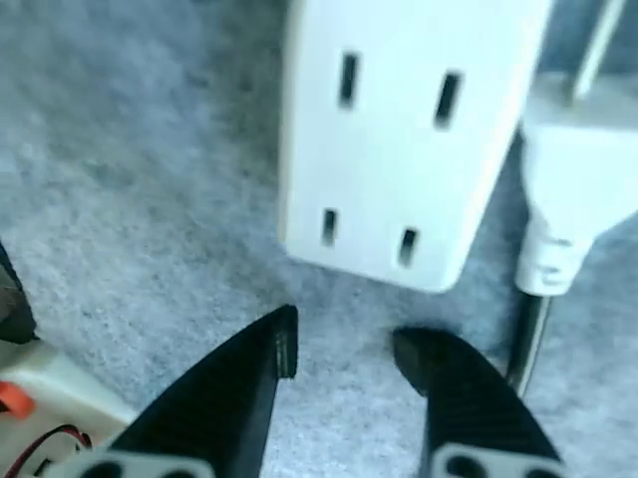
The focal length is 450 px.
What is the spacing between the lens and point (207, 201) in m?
0.11

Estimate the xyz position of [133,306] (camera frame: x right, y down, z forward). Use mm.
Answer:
(-67, 22, 152)

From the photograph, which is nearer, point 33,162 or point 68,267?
point 33,162

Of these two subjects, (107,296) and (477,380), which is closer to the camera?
(477,380)

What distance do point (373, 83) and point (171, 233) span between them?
7.7 centimetres

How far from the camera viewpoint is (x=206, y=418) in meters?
0.09

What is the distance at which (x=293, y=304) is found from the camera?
126 millimetres

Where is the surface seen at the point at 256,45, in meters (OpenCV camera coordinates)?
(-0.013, -0.034, 0.079)

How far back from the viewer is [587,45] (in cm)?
6.8

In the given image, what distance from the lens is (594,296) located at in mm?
93

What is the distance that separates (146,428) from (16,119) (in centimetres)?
8.1

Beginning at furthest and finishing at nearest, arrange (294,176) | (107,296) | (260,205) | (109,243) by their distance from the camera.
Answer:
(107,296) > (109,243) > (260,205) > (294,176)

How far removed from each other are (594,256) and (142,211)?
105 mm

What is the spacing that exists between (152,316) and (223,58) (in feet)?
0.33

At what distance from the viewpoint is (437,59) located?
60 millimetres

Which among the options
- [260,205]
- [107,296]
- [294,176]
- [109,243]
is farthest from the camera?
[107,296]

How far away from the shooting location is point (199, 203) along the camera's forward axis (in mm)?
110

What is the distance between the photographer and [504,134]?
0.06 meters

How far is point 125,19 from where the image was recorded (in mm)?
83

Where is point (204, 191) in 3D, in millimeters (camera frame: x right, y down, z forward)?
(-30, -11, 106)

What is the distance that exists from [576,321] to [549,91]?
5.3 centimetres

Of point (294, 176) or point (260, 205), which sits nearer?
point (294, 176)

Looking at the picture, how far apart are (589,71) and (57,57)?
0.10 meters
